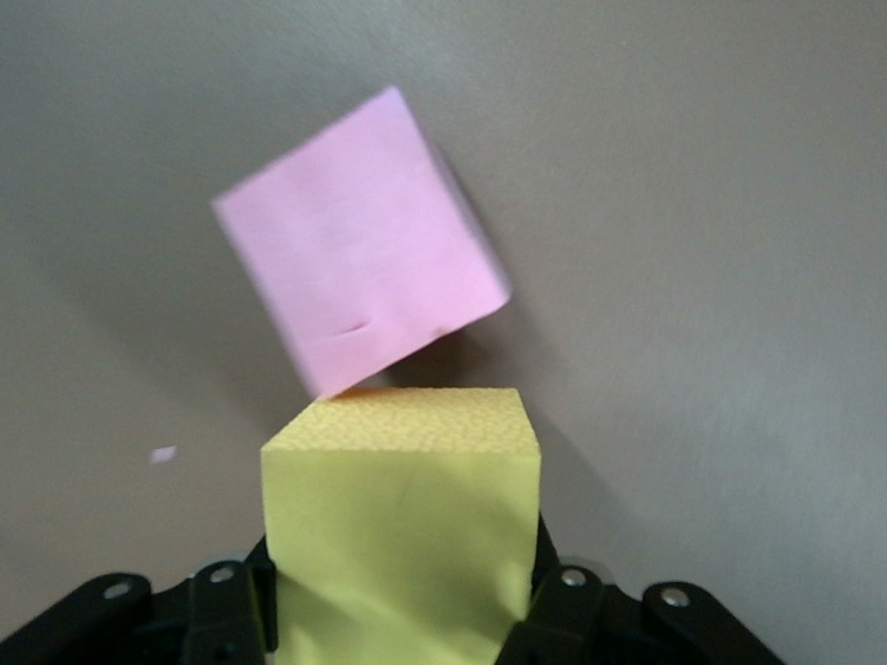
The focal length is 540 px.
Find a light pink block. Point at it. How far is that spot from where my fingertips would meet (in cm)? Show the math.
Where the fingertips would meet: at (414, 541), depth ≈ 16.4 cm
Light pink block: at (355, 236), depth ≈ 15.0 cm
Ahead = object depth − fingertip depth = 15.0 − 16.4 = -1.4 cm
Right of the fingertips ≈ -1.5 cm
Down from the fingertips ≈ -9.1 cm
Total distance = √(ahead² + right² + down²) = √((-1.4)² + (-1.5)² + (-9.1)²) = 9.3 cm
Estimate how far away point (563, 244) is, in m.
0.196
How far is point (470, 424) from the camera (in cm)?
13.2
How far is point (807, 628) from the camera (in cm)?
20.1
